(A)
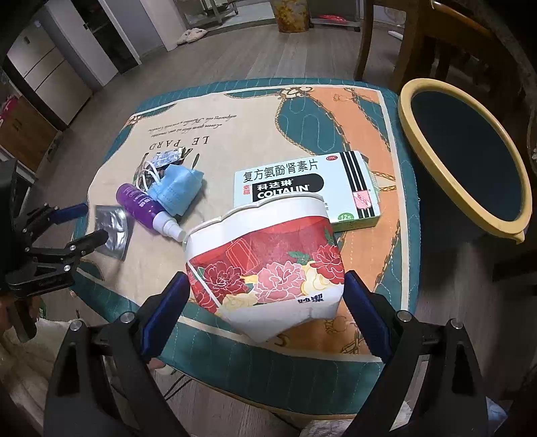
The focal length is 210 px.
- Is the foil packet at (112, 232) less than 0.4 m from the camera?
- yes
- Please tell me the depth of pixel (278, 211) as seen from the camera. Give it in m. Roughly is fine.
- approximately 0.12 m
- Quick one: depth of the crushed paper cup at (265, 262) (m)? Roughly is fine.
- approximately 0.11 m
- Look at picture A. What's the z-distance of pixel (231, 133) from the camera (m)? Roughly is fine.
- approximately 0.25 m
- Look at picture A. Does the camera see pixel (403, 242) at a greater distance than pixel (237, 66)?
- no
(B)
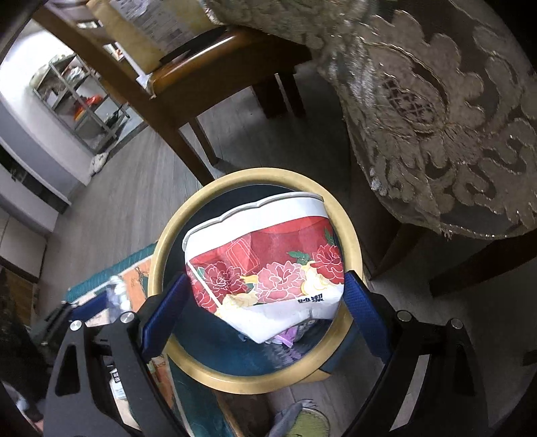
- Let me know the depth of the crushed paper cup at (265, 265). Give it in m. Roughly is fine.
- approximately 0.11 m
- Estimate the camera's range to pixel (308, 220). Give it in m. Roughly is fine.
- approximately 0.11 m
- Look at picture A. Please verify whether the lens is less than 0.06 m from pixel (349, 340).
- no
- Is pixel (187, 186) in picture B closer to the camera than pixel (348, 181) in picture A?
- no
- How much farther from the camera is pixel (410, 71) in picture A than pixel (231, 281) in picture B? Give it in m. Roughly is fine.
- 0.15 m
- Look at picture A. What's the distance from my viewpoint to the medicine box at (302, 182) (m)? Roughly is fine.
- approximately 0.18 m
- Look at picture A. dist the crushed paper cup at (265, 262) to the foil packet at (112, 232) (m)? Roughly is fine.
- approximately 0.23 m
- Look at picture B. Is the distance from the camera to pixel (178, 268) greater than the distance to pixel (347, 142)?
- no
